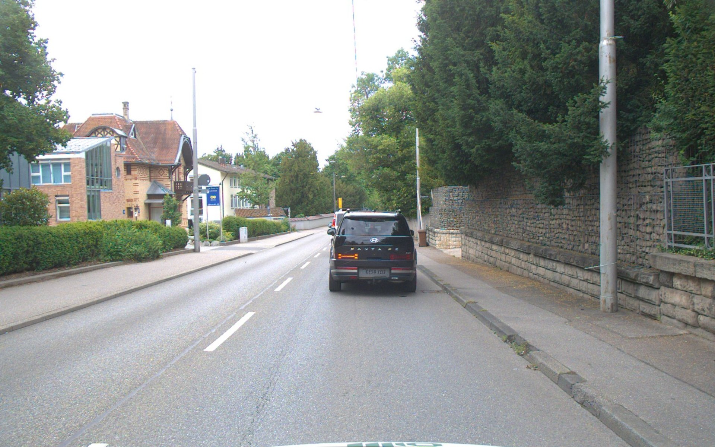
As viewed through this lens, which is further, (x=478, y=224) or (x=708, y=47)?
(x=478, y=224)

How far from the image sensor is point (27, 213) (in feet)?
63.0

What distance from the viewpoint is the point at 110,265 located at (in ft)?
66.5

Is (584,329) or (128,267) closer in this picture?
(584,329)

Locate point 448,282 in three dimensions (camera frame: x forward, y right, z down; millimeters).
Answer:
(14143, 1999, 1394)

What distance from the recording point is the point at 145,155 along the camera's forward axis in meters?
54.6

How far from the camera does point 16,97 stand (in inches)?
641

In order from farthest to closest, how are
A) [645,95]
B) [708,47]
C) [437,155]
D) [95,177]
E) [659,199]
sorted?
[95,177], [437,155], [645,95], [659,199], [708,47]

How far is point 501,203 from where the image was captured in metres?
17.3

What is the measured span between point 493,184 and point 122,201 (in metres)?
37.4

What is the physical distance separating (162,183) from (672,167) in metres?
53.4

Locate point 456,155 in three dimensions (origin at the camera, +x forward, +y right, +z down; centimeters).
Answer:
(1657, 257, -170)

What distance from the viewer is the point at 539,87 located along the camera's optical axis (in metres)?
10.4

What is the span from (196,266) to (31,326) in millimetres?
11301

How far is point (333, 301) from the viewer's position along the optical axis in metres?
11.4

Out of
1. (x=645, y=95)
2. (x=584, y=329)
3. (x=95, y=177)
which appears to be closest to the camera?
(x=584, y=329)

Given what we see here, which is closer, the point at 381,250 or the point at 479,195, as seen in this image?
the point at 381,250

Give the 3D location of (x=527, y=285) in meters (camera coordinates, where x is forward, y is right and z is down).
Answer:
(12.75, 3.47, 1.32)

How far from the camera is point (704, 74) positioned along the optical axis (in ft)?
23.1

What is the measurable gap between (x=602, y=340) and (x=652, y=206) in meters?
2.51

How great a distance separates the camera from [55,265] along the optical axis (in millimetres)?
17902

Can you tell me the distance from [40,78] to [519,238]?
13.2 m

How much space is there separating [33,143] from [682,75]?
1472 cm
